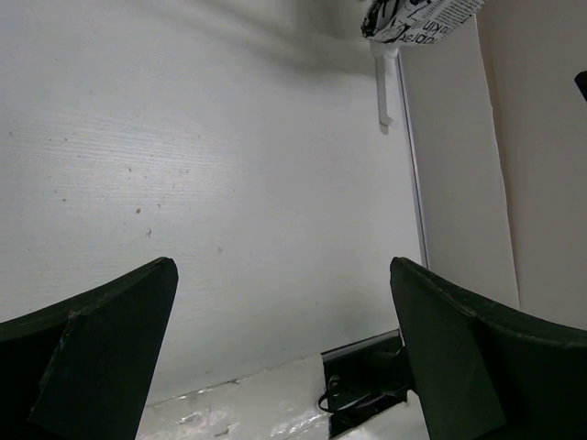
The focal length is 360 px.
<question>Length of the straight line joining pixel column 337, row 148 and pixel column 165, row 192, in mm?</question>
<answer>roughly 328 millimeters</answer>
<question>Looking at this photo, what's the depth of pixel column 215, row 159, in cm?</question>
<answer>Its depth is about 46.7 centimeters.</answer>
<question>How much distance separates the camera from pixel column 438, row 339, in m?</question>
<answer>Somewhere near 0.101 meters.</answer>
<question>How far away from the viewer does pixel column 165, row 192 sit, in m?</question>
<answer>Pixel column 165, row 192 sits about 0.417 meters away.</answer>
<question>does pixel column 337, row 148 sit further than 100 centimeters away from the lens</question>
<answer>No.</answer>
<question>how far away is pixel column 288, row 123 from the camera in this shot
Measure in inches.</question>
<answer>Roughly 22.1 inches.</answer>
